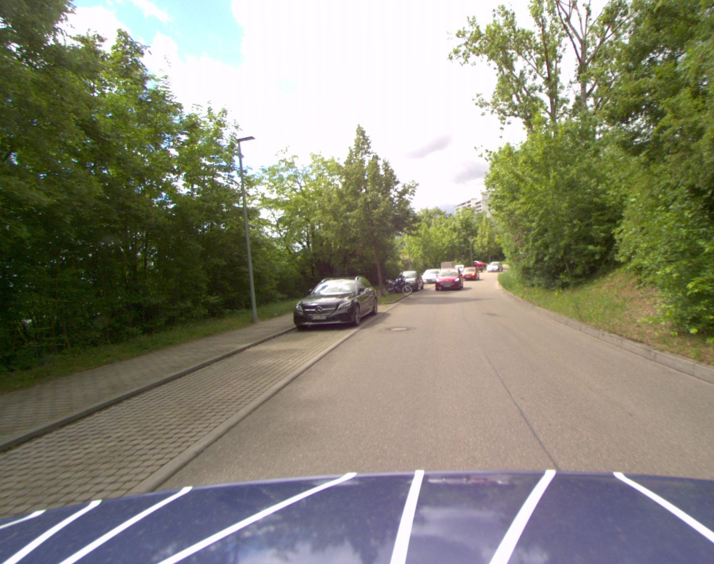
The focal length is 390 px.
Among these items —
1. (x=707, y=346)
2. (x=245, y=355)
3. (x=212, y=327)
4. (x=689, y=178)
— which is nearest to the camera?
(x=689, y=178)

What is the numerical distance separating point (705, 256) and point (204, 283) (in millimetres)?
13976

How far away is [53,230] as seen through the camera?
752cm

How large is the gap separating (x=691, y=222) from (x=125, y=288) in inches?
528

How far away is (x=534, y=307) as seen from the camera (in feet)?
44.1

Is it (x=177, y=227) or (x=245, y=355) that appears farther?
(x=177, y=227)

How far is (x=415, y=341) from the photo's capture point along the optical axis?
9.37 metres

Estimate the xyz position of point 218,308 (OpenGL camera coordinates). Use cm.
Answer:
(-478, -93, -1503)

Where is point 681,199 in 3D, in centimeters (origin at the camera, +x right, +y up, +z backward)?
(568, 145, -590)

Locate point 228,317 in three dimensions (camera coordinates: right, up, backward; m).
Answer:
(-4.35, -1.24, -14.70)

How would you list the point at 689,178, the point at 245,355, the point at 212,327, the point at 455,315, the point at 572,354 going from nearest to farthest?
the point at 689,178 < the point at 572,354 < the point at 245,355 < the point at 212,327 < the point at 455,315

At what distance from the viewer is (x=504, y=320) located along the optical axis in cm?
1191

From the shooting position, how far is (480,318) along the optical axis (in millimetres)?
12903

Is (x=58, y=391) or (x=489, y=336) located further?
(x=489, y=336)

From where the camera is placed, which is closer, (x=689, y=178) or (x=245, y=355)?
(x=689, y=178)

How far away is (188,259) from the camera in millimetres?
12348

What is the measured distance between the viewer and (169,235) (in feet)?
37.5

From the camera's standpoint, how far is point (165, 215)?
11398 mm

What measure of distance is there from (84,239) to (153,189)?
2224 millimetres

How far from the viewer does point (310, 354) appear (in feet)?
27.7

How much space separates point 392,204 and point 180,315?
33.9 ft

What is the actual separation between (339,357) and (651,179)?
7410 mm

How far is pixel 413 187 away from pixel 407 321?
33.6ft
